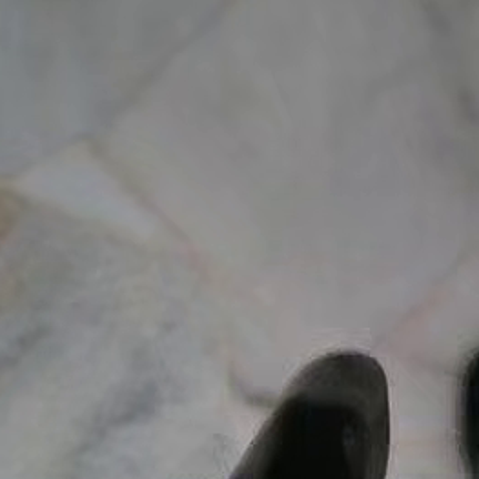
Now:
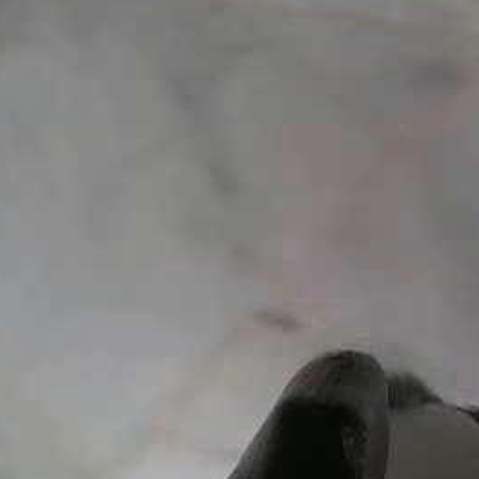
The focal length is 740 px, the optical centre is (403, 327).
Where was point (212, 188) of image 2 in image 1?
[457, 110]
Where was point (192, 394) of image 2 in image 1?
[421, 309]
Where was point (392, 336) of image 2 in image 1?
out of view
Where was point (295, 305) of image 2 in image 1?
out of view
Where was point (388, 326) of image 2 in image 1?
out of view
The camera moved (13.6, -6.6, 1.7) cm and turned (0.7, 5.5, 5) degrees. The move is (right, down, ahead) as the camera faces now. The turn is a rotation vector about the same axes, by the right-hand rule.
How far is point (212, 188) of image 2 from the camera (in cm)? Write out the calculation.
Match in image 1: (457, 110)
Lens distortion: small
Without the rotation = (457, 110) rotated by (-0.7, -5.5, -5) degrees = (367, 119)
Parallax in x = 367 − 212 = 155 px
Pixels from centre = 367 − 403 = -36 px
Depth = (focal length × move right − pixels from centre × move ahead) ÷ parallax = (740 × 13.6 − (-36) × 1.7) ÷ 155 = (10064 − (-61.2)) ÷ 155 = 10125.2 ÷ 155 = 65.3 cm
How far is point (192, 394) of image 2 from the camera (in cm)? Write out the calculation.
Match in image 1: (421, 309)
Lens distortion: small
Without the rotation = (421, 309) rotated by (-0.7, -5.5, -5) degrees = (349, 320)
Parallax in x = 349 − 192 = 157 px
Pixels from centre = 349 − 403 = -54 px
Depth = (focal length × move right − pixels from centre × move ahead) ÷ parallax = (740 × 13.6 − (-54) × 1.7) ÷ 157 = (10064 − (-91.8)) ÷ 157 = 10155.8 ÷ 157 = 64.7 cm
